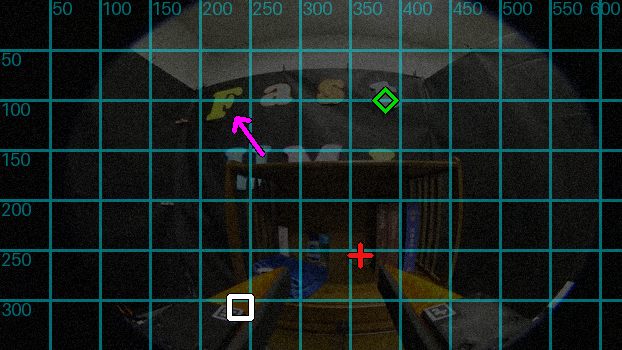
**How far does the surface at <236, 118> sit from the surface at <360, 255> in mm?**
Approx. 1234 millimetres.

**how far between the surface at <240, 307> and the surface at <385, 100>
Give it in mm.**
Approx. 1353 millimetres.

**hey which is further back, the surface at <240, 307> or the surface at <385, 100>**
The surface at <385, 100>.

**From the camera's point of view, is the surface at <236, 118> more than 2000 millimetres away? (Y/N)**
N.

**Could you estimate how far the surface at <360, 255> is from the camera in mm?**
Approx. 559 millimetres.

